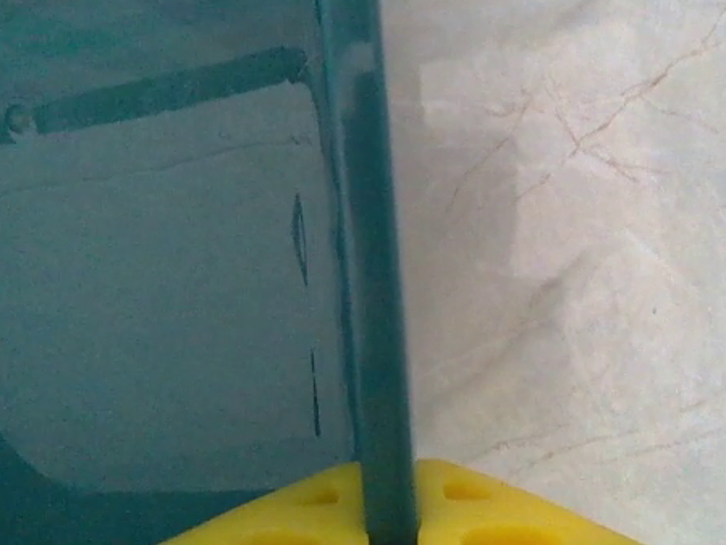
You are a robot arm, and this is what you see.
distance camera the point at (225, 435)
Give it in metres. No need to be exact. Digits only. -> 0.14
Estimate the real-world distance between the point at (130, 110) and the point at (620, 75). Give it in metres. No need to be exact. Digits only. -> 0.10
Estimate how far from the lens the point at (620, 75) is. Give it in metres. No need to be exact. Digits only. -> 0.12
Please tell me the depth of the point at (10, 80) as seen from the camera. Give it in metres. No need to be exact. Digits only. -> 0.13
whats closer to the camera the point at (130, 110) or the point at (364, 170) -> point at (364, 170)
